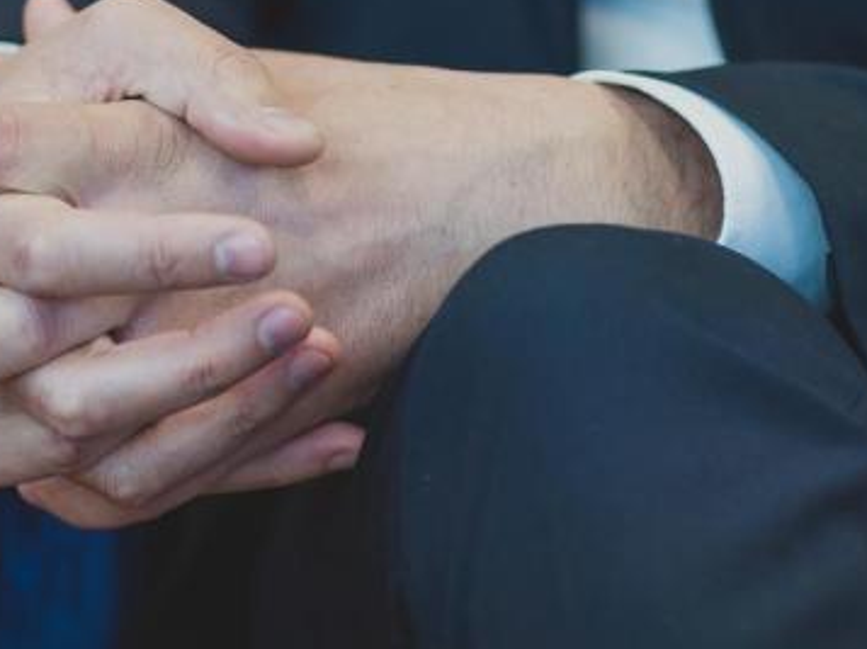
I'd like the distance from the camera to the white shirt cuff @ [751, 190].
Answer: Estimated at 79.8 centimeters.
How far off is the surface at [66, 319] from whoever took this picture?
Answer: Approximately 78.9 centimeters.
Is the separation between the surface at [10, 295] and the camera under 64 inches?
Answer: yes
